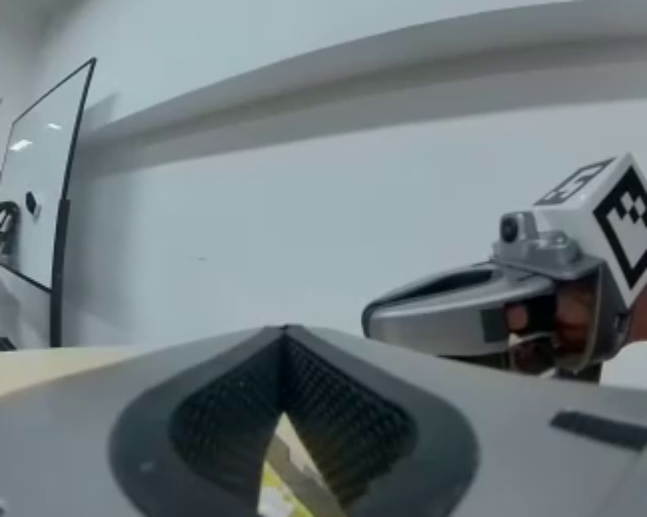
Looking through the camera, the point at (4, 124) is about sixty-three inches away.
Looking through the camera, the point at (398, 114) is about twenty-seven inches away.
Looking through the camera, the point at (182, 258) is about thirty-eight inches away.
Looking through the camera, the point at (128, 222) is about forty-three inches away.
Looking through the camera, the point at (40, 234) is about thirty-four inches away.
Looking through the camera, the point at (504, 308) is about six inches away.
Measured from the camera, the point at (240, 16) is twenty-seven inches away.
The distance separating the point at (182, 258) and the point at (4, 124) is roughly one hundred three inches.
